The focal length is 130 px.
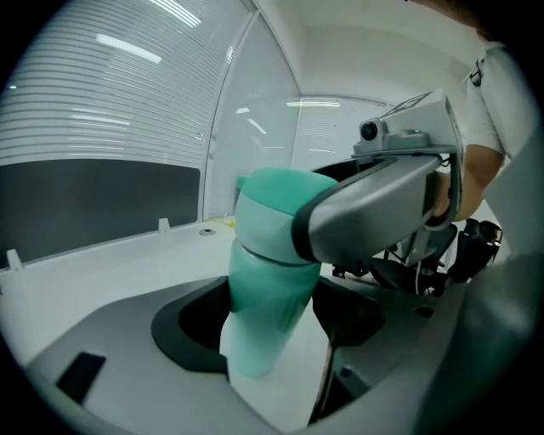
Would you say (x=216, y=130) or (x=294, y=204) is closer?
(x=294, y=204)

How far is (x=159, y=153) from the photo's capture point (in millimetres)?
339

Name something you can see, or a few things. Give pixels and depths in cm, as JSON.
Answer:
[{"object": "lid", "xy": [268, 207], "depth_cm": 5.0}]

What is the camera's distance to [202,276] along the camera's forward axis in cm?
25.9

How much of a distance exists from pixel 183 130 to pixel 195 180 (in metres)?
0.211

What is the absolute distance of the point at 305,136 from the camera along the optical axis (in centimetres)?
150.1

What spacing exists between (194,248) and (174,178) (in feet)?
0.875

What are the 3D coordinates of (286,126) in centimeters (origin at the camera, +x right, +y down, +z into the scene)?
(15.7, -97.6, 122.6)

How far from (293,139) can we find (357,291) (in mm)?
1810

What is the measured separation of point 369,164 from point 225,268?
13.69 inches

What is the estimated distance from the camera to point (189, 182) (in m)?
0.457

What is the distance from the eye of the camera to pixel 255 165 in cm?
91.2

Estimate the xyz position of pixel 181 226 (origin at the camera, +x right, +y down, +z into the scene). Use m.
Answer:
(-0.374, 0.045, 0.470)

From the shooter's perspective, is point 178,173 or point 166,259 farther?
point 178,173

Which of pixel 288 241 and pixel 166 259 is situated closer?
pixel 288 241

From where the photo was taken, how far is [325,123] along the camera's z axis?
1.370 metres

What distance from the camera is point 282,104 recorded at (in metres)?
1.034

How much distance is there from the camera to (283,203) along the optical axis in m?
0.048
